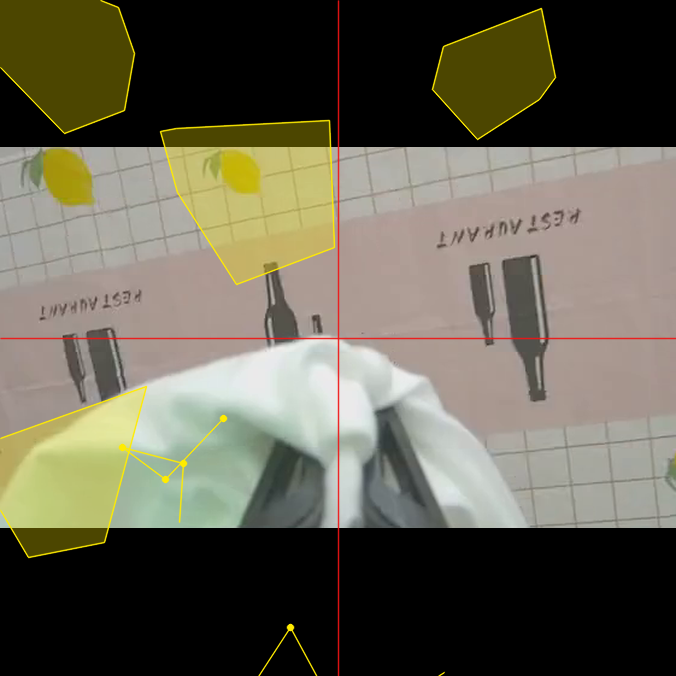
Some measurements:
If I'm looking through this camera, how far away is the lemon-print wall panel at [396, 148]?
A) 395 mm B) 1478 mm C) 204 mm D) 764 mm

D

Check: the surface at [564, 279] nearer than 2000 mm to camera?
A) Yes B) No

A

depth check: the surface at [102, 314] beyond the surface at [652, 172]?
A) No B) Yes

B

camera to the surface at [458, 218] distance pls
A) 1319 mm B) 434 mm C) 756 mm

C

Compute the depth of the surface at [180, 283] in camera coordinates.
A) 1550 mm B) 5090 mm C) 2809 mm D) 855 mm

D

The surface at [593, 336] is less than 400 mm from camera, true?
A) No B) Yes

A

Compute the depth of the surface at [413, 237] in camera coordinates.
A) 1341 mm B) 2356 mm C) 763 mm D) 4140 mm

C

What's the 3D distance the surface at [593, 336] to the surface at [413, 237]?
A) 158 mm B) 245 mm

B

